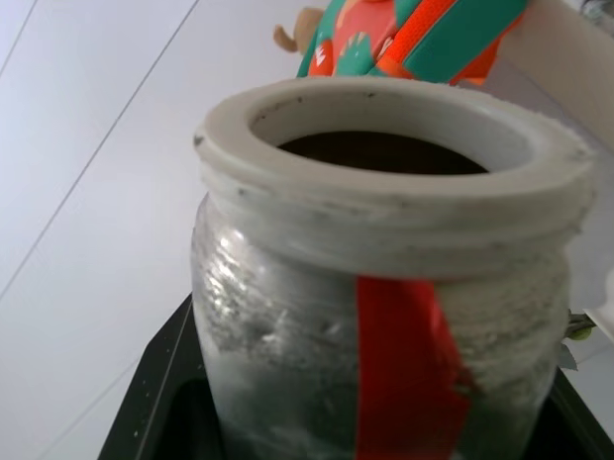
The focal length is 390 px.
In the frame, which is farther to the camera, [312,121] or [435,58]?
[435,58]

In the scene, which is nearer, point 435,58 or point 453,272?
point 453,272

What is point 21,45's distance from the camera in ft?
1.95

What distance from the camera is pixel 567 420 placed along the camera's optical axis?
6.2 cm

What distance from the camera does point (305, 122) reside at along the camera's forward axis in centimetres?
6.4

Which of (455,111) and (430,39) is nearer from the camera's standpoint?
(455,111)

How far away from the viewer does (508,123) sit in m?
0.06

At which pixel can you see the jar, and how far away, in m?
[387, 290], 0.056 m

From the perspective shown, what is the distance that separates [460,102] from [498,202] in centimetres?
1.8

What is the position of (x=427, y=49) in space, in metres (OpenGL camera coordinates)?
(0.068, 0.102, -0.220)

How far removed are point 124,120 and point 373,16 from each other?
0.47 meters

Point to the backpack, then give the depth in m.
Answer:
[417, 31], 0.218 m

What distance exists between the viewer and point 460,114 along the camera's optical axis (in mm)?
63

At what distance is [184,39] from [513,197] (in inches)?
22.52

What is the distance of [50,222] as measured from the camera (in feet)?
2.20

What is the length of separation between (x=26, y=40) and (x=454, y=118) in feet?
2.45

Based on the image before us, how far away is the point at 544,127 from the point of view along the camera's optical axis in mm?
61

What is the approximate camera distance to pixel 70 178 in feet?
2.09

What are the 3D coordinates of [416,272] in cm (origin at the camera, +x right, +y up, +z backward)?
(1.6, -0.6, -5.7)
